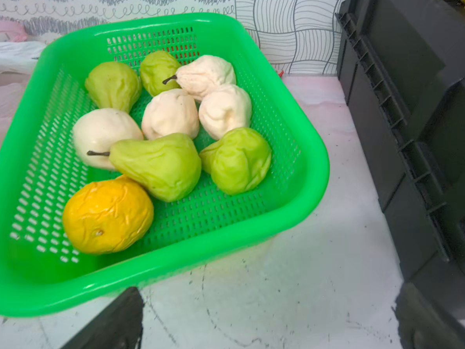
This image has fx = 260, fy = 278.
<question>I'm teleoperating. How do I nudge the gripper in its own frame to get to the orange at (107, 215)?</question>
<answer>0.135 m to the left, 0.057 m down and 0.111 m forward.</answer>
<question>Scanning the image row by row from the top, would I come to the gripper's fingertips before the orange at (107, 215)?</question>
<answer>No.</answer>
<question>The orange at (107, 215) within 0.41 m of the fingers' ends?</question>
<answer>Yes.</answer>
